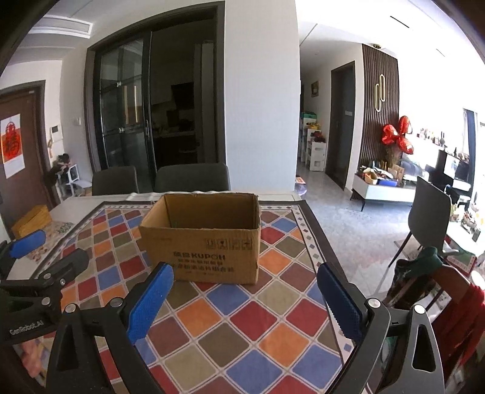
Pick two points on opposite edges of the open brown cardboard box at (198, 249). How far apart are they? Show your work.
Real span ≈ 20.4 cm
Edge pixels: (197, 282), (201, 193)
Apparent span = √((201 − 197)² + (282 − 193)²) = 89 px
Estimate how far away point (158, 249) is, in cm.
33.5
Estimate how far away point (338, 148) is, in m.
3.040
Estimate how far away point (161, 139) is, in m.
3.170
